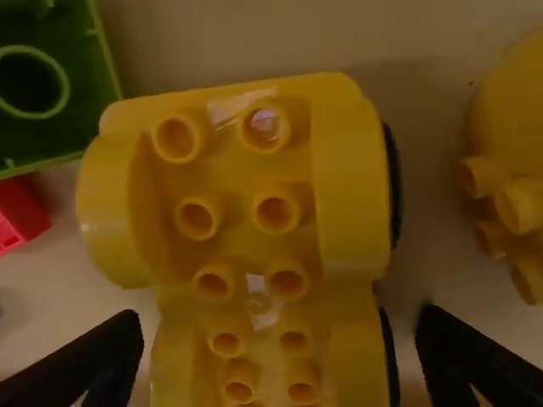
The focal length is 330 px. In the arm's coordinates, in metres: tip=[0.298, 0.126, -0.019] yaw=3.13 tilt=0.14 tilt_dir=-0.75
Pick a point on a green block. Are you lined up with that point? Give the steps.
Green block: pixel (64, 127)
Spot straight below the gripper: (280, 326)
Gap right in the picture ≈ -0.048 m
Gap up in the picture ≈ 0.056 m
Picture right, in the arm's axes = (cos(yaw), sin(yaw)) = (cos(3.13), sin(3.13)) = (-1.000, 0.012)
Picture up, in the arm's axes = (-sin(yaw), cos(yaw)) = (-0.012, -1.000)
Move = gap right × picture right + gap up × picture up = -0.048 × (-1.000, 0.012) + 0.056 × (-0.012, -1.000) = (0.047, -0.057) m
Goal = tip + move = (0.298, 0.126) + (0.047, -0.057) = (0.345, 0.069) m
Distance to move = √(0.047² + (-0.057)²) = 0.074 m
Lined up (within 0.02 m)? 0.074 ≥ 0.02, so no
